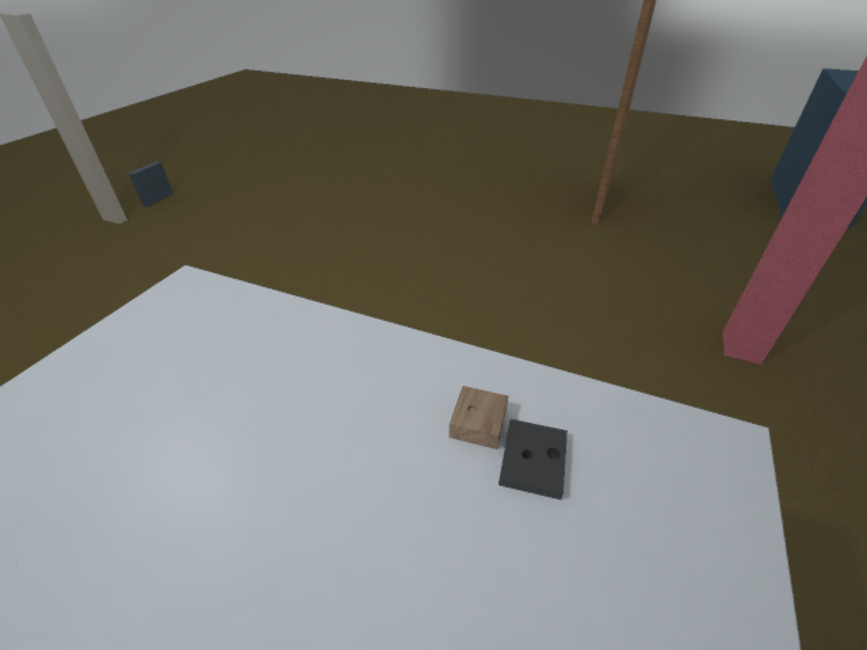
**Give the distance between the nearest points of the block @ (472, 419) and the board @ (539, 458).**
7 mm

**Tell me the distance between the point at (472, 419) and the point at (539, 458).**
90 mm

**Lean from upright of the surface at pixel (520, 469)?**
90°

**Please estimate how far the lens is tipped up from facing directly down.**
50°

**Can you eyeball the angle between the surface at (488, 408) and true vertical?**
90°

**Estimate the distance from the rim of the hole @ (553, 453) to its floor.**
10 mm

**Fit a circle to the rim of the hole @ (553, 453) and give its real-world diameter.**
16 mm

